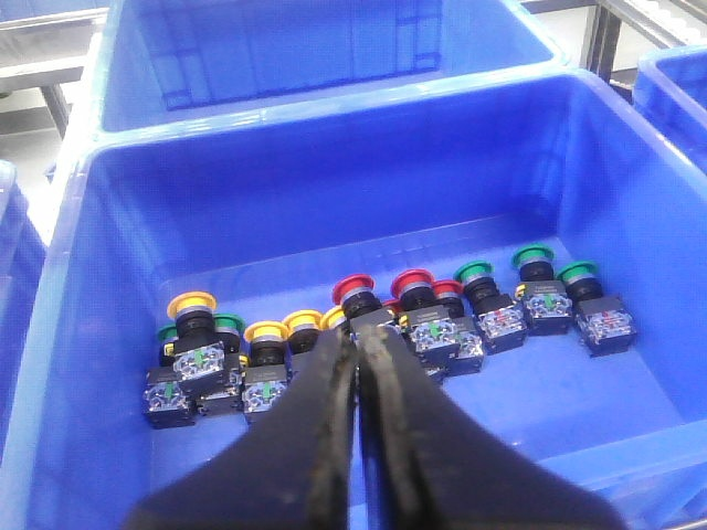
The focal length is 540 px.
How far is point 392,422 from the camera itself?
84 millimetres

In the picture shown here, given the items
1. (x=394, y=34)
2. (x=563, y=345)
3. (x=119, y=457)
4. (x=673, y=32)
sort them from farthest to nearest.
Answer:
(x=673, y=32) → (x=394, y=34) → (x=563, y=345) → (x=119, y=457)

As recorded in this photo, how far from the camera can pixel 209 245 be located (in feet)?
1.66

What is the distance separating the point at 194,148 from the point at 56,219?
115 mm

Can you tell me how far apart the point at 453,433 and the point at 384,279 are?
1.436ft

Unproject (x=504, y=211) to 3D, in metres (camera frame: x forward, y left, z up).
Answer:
(0.561, -0.155, 0.030)

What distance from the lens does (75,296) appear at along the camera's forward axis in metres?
0.34

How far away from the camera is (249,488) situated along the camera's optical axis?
62 mm

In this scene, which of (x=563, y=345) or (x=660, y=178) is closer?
(x=660, y=178)

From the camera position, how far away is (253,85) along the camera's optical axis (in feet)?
2.45

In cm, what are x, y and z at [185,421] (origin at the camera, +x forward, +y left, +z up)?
(41.2, 12.8, -13.7)

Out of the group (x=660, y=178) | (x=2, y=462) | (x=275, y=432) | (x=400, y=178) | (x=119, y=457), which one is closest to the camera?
(x=275, y=432)

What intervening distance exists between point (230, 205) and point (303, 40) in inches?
13.40

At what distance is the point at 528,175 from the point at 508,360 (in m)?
0.19

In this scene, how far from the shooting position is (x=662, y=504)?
0.32 m

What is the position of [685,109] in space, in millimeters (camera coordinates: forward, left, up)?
(419, -254, 100)

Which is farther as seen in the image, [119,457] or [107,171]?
[107,171]

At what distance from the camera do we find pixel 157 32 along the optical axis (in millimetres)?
676

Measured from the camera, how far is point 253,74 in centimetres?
73.8

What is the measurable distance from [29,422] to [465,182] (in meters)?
0.40

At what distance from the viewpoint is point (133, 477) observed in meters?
0.36

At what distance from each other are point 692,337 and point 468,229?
0.740 ft

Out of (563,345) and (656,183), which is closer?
(656,183)
